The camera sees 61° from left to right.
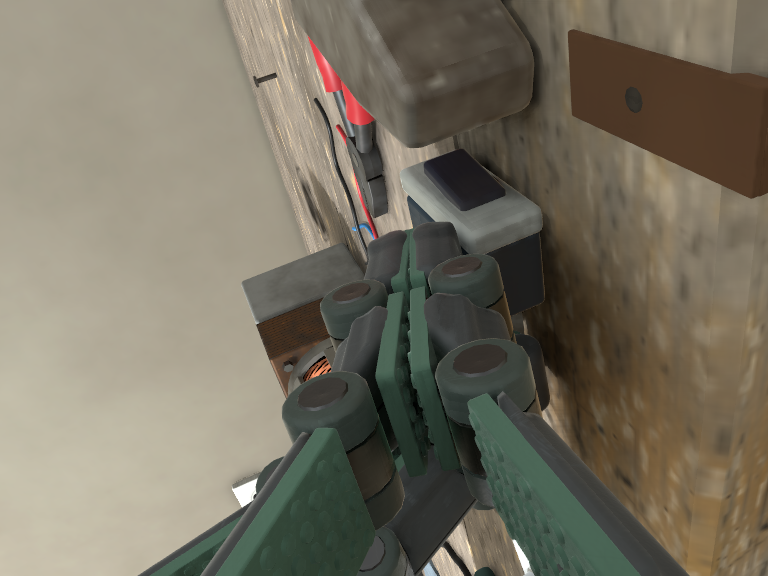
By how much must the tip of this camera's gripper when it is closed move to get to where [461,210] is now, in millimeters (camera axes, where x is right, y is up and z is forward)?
(11, 23, 7)

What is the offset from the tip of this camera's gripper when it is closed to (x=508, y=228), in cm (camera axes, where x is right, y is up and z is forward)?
(2.3, 1.7, 0.0)

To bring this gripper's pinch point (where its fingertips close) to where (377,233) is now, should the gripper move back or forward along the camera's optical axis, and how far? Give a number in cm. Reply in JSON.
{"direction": "forward", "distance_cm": 20.4}

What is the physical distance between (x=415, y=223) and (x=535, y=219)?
0.049 meters

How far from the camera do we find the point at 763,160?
9.8 centimetres

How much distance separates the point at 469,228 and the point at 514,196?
1.8 centimetres

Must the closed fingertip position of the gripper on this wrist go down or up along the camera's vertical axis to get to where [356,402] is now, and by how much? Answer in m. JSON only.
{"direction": "down", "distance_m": 0.018}

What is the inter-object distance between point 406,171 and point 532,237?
48 mm

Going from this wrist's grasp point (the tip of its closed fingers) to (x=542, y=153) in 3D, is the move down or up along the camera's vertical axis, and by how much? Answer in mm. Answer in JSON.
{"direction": "up", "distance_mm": 35}

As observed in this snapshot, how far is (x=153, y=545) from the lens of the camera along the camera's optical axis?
993 millimetres

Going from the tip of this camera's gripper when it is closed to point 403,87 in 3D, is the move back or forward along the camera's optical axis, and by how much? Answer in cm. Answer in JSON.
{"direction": "back", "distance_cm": 3.1}

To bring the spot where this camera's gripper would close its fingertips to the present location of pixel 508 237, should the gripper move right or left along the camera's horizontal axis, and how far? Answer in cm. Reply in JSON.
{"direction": "right", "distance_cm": 2.3}

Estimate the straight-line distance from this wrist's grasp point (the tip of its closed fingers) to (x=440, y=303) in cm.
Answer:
3.6

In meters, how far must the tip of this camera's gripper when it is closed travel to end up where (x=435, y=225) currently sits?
0.019

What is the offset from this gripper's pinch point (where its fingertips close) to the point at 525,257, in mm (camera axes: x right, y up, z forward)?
(29, 10, 9)

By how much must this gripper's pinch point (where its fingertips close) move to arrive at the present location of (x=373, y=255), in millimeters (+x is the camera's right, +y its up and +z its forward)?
(-12, 10, 2)

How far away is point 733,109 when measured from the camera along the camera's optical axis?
9.8cm

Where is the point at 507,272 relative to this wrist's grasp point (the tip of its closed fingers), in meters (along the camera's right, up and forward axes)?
(0.024, 0.006, 0.010)

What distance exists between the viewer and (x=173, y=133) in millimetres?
710

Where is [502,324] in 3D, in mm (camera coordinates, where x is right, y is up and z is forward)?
(25, -8, 137)
